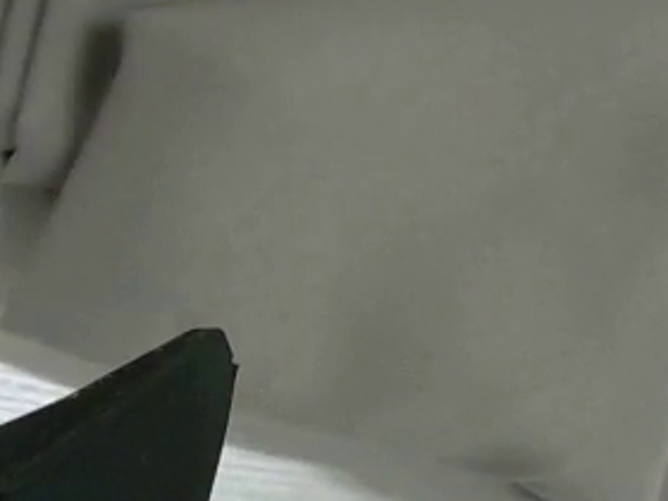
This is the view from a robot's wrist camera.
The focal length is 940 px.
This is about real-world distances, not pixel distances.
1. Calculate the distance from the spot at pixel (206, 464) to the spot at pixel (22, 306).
9.6 cm
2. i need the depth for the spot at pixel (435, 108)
26.3 cm
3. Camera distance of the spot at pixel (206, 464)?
14.4 cm
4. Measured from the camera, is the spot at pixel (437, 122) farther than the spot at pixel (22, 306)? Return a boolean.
True
